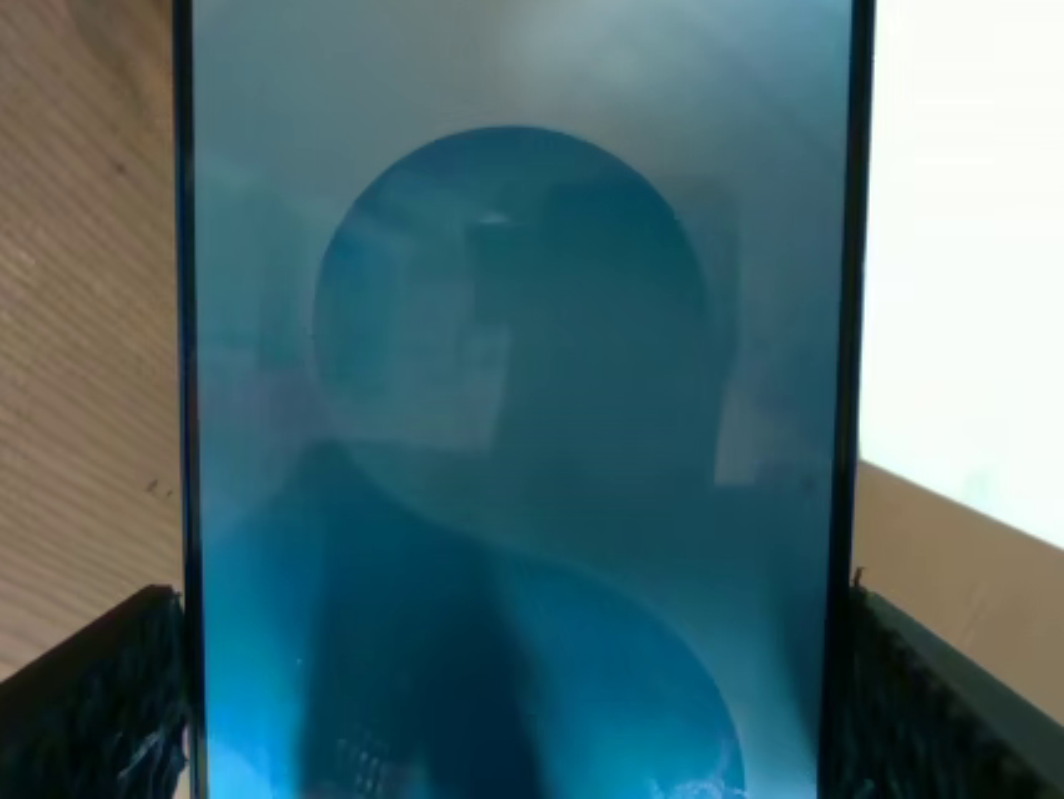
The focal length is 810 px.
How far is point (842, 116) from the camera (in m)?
0.082
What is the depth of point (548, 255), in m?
0.084
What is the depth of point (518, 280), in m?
0.084
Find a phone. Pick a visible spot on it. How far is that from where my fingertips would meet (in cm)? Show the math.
Where the fingertips would meet: at (512, 637), depth ≈ 9.5 cm
Phone: at (523, 96), depth ≈ 8.2 cm
Forward = object depth − fingertip depth = 8.2 − 9.5 = -1.3 cm
Right of the fingertips ≈ 0.1 cm
Down from the fingertips ≈ -5.9 cm
Distance = √(forward² + right² + down²) = √((-1.3)² + 0.1² + (-5.9)²) = 6.0 cm
